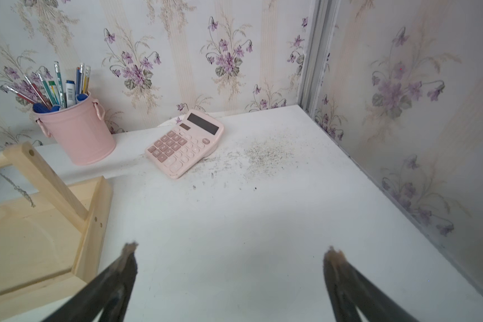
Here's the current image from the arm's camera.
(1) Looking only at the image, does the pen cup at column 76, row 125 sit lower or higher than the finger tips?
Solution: higher
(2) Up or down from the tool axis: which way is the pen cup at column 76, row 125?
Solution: down
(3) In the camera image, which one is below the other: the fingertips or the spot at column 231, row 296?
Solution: the spot at column 231, row 296
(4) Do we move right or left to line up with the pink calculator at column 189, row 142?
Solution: left
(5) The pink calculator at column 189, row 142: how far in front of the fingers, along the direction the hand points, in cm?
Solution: ~29.4 cm
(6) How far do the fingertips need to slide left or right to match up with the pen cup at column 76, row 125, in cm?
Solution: left 28.1 cm
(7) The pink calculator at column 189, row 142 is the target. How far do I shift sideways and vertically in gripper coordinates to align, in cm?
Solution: left 7.8 cm; down 6.7 cm
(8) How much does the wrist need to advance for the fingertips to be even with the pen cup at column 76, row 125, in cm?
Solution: ~26.9 cm
